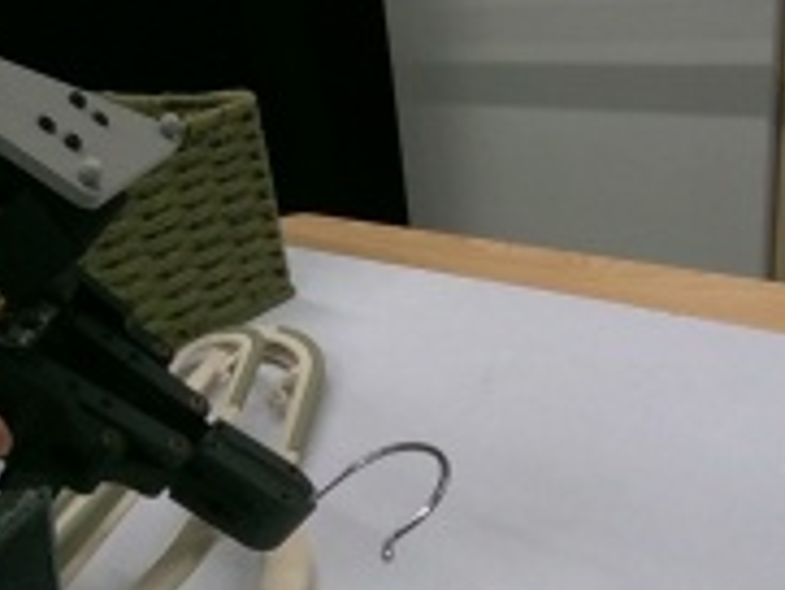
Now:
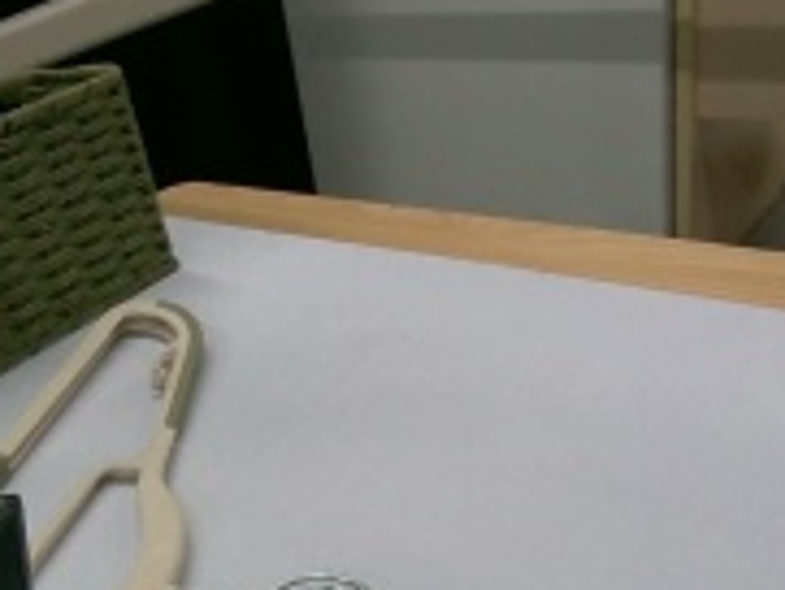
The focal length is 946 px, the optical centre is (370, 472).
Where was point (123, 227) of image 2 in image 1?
[245, 252]
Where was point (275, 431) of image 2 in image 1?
[399, 461]
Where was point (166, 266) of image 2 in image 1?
[283, 293]
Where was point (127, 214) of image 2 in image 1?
[249, 240]
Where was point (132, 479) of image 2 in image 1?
hidden
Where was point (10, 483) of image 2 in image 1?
[128, 499]
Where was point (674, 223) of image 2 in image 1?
[772, 279]
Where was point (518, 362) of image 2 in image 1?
[653, 403]
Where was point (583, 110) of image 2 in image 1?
[683, 162]
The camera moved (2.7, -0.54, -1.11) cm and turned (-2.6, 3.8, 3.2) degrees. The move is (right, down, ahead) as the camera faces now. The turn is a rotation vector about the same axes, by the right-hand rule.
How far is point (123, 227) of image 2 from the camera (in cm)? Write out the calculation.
In image 1: (245, 252)
Lens distortion: small
With the camera's turn undone = (245, 252) rotated by (2.6, -3.8, -3.2) degrees = (165, 213)
Parallax in x = 165 - 123 = 42 px
Pixels from centre = 165 - 370 = -205 px
Depth = (focal length × move right - pixels from centre × move ahead) / parallax = (946 × 2.7 - (-205) × (-1.11)) / 42 = (2554.2 - 227.55) / 42 = 2326.65 / 42 = 55.4 cm
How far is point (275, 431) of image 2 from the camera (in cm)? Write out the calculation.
In image 1: (399, 461)
Lens distortion: small
With the camera's turn undone = (399, 461) rotated by (2.6, -3.8, -3.2) degrees = (334, 418)
Parallax in x = 334 - 275 = 59 px
Pixels from centre = 334 - 370 = -36 px
Depth = (focal length × move right - pixels from centre × move ahead) / parallax = (946 × 2.7 - (-36) × (-1.11)) / 59 = (2554.2 - 39.96) / 59 = 2514.24 / 59 = 42.6 cm
